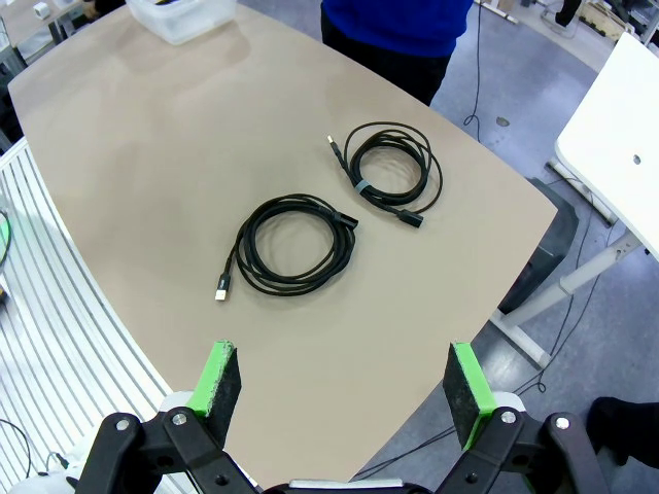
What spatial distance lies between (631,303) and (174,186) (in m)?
1.979

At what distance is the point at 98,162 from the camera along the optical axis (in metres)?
0.539

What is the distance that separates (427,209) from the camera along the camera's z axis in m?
0.524

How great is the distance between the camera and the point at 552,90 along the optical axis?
2126mm

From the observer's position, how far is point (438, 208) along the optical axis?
52.7 centimetres

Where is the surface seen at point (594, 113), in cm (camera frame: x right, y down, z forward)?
(62.8, -33.6, 68.3)

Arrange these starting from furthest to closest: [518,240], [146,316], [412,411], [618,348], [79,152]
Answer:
[618,348] > [79,152] > [518,240] > [146,316] > [412,411]

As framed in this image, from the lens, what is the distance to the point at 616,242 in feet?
2.365

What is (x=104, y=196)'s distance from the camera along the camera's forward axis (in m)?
0.510

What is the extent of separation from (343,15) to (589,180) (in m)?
0.634

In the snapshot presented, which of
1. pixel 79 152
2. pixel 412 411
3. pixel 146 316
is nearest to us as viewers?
pixel 412 411

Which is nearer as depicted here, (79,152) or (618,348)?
(79,152)

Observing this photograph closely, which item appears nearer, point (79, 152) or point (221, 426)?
point (221, 426)

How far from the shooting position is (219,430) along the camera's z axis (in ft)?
0.379

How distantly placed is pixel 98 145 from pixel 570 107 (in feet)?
8.879

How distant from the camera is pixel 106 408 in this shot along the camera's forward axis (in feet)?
1.669

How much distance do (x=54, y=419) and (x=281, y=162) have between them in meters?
0.611

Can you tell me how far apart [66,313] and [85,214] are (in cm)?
22.1

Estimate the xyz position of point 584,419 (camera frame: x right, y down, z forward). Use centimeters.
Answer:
(105.5, 68.7, 118.7)

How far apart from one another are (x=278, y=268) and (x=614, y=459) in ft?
5.558

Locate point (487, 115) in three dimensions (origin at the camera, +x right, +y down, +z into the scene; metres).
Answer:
(0.904, -0.805, 1.922)

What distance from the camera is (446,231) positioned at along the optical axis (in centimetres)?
51.1
